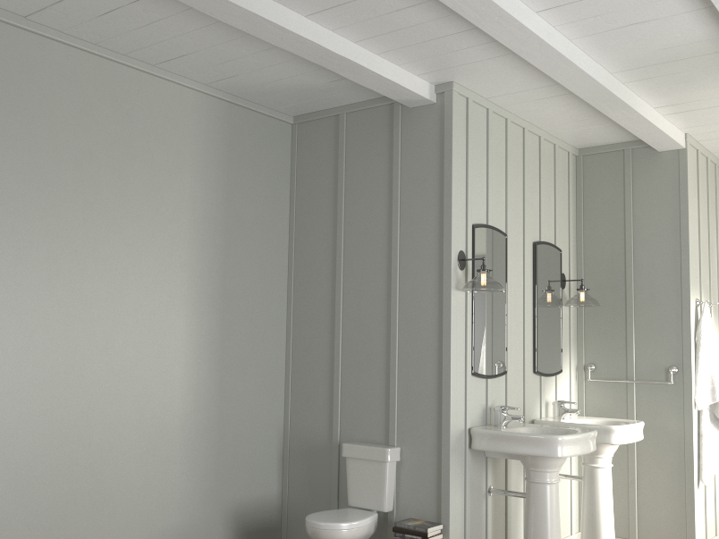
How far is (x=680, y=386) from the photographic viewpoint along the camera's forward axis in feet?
17.0

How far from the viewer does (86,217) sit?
3.80 meters

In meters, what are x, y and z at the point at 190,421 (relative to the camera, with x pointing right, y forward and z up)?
(-0.92, 4.27, -0.83)

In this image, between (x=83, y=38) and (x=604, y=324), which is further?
(x=604, y=324)

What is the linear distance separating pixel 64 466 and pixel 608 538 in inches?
125

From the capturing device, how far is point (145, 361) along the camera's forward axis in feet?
13.3

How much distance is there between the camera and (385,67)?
4025 mm

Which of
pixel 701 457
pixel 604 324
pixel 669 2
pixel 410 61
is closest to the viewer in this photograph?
pixel 669 2

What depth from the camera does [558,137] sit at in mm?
5429

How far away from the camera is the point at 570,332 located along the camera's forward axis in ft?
18.0

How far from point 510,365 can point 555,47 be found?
1.93 metres

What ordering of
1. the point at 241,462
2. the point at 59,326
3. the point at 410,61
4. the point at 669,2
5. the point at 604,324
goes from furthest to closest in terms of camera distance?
the point at 604,324
the point at 241,462
the point at 410,61
the point at 59,326
the point at 669,2

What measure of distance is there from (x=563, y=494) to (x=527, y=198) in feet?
6.54

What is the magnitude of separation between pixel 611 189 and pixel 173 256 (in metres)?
3.12

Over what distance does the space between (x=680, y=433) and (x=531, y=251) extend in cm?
153

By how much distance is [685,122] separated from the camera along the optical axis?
504 centimetres

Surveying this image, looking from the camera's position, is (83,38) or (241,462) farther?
(241,462)

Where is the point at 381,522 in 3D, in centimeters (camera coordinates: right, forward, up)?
(12, 437, -140)

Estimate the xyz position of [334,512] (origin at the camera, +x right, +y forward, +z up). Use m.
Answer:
(-0.14, 4.23, -1.30)

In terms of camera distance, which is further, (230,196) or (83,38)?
(230,196)

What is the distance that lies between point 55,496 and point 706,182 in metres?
4.70

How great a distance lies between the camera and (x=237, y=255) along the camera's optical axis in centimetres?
461

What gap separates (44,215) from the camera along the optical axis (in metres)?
3.62
